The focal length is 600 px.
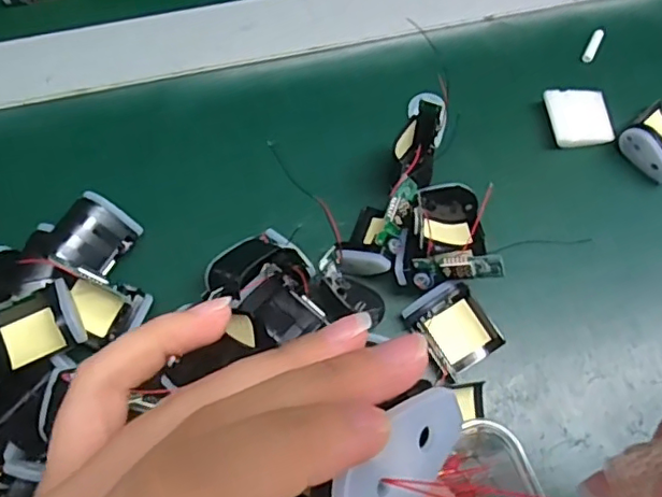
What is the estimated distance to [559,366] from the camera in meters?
0.308

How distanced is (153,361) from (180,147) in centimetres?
23.0

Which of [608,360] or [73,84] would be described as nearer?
[608,360]

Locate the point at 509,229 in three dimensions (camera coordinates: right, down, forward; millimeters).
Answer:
(101, -11, 338)

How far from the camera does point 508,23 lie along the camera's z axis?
380 mm

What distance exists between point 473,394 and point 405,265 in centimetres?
7.0

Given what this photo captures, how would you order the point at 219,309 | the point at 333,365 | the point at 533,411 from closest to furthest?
the point at 333,365 < the point at 219,309 < the point at 533,411

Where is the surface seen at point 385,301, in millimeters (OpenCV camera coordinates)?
(28, 28, 311)

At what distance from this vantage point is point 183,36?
1.258ft

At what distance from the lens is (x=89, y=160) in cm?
34.8

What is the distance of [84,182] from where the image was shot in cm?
34.4

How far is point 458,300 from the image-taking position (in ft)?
1.029

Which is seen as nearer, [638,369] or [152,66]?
[638,369]

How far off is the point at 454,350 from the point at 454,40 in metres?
0.196

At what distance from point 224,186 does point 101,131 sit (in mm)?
82

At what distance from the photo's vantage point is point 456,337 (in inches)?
12.22

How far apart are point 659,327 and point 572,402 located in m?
0.065

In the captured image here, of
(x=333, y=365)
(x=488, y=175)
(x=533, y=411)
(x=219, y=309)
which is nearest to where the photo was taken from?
(x=333, y=365)

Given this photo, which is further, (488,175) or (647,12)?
(647,12)

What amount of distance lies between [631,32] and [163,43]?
0.295 meters

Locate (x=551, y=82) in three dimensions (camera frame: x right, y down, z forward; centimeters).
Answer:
(13.4, -10.1, 36.3)

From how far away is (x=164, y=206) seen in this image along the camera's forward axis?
342 millimetres

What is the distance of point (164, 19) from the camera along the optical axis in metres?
0.388
